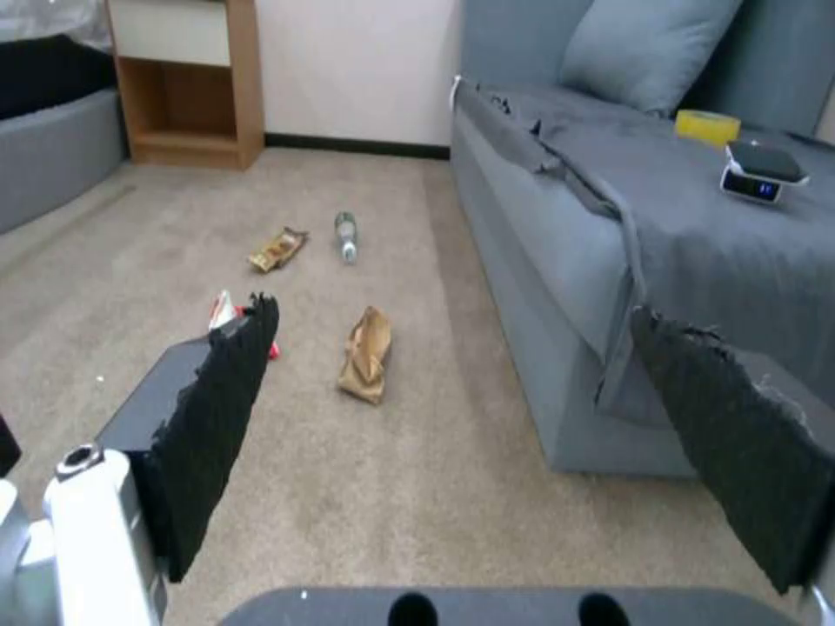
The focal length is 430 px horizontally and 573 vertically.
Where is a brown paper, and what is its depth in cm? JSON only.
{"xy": [367, 356], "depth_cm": 75.4}
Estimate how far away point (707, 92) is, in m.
1.181
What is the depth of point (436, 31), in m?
1.763
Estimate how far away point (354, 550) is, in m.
0.526
